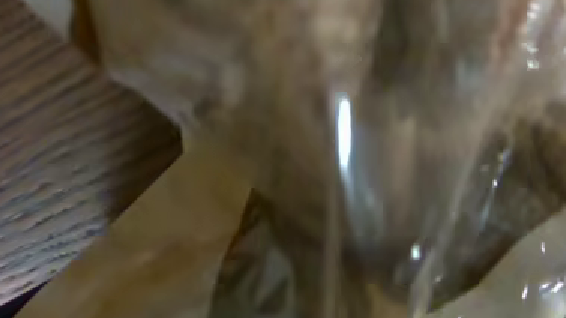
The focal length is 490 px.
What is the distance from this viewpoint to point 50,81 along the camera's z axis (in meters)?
0.092

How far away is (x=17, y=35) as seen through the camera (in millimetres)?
88

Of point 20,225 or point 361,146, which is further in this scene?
point 20,225

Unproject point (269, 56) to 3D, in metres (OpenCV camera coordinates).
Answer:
(-0.002, -0.018, 0.085)

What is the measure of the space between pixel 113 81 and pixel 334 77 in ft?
0.133

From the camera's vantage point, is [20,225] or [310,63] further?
[20,225]

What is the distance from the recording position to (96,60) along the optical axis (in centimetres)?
9.0

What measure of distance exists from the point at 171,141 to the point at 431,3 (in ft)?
0.179

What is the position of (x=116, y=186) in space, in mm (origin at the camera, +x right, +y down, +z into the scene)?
(-33, 5, 101)

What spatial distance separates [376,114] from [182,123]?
0.037 m

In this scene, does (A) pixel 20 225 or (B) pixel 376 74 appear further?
(A) pixel 20 225

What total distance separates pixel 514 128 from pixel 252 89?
0.160ft

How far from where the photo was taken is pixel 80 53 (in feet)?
0.293

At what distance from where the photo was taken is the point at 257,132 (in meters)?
0.091

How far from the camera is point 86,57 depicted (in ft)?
0.295

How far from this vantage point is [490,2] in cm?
7.8

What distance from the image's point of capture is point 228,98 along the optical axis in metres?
0.090

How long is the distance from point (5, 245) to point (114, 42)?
2.04 inches

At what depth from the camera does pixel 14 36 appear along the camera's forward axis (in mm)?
88

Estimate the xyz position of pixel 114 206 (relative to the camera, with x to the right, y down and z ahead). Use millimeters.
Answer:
(-34, 9, 103)
